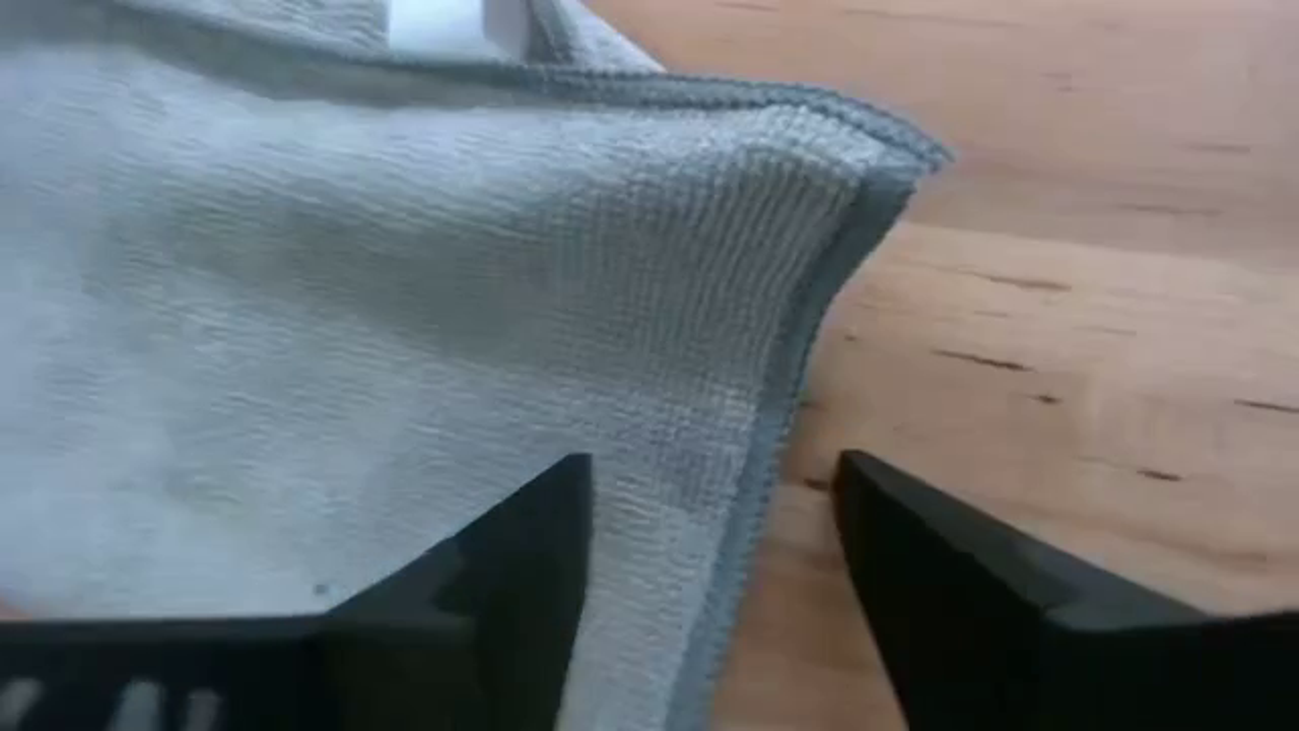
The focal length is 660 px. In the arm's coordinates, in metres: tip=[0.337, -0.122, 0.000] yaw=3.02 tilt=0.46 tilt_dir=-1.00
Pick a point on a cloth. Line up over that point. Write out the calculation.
Cloth: pixel (390, 275)
Where the gripper would land: (730, 476)
Gap right in the image ≈ -0.063 m
Gap up in the image ≈ 0.035 m
Image right, in the arm's axes = (cos(yaw), sin(yaw)) = (cos(3.02), sin(3.02)) = (-0.993, 0.121)
Image up, in the arm's axes = (-sin(yaw), cos(yaw)) = (-0.121, -0.993)
Move = gap right * image right + gap up * image up = -0.063 * (-0.993, 0.121) + 0.035 * (-0.121, -0.993) = (0.058, -0.042) m
New position = tip + move = (0.337, -0.122) + (0.058, -0.042) = (0.395, -0.164) m
Distance to move = sqrt(0.058^2 + (-0.042)^2) = 0.072 m
Lined up before moving (within 0.02 m)? 0.072 >= 0.02, so no
